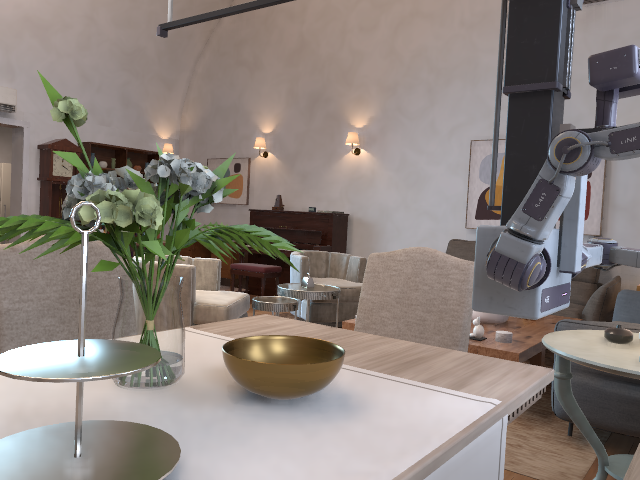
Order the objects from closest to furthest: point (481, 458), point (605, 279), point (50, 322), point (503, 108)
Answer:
point (481, 458) < point (50, 322) < point (605, 279) < point (503, 108)

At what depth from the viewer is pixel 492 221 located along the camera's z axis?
6.355 metres

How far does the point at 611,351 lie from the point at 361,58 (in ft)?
19.498

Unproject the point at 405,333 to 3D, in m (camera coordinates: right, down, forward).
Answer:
(0.342, 0.374, 2.254)

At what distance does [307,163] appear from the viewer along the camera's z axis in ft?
26.071

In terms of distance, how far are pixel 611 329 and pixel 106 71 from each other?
308.07 inches

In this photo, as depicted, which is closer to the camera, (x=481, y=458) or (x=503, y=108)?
(x=481, y=458)

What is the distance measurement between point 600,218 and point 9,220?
580.3 centimetres

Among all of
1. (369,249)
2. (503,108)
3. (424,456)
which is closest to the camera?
(424,456)

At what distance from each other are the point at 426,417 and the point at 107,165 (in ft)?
26.936

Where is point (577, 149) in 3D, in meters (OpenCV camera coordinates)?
(0.497, -0.175, 1.087)

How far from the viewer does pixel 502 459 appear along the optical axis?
4.166ft

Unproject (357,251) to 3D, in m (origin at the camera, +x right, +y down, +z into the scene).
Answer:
(0.496, 0.152, 7.457)

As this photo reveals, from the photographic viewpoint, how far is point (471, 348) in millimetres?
3494

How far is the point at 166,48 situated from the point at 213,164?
1912 mm

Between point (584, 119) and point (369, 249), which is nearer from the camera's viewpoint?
point (584, 119)

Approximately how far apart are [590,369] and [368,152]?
4.864 metres

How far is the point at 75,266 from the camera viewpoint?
76.47 inches

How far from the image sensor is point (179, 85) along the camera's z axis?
30.461ft

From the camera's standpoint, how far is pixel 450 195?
668.7 cm

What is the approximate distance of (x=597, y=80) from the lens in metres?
1.238

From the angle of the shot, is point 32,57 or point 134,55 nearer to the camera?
point 32,57

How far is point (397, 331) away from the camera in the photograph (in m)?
2.276
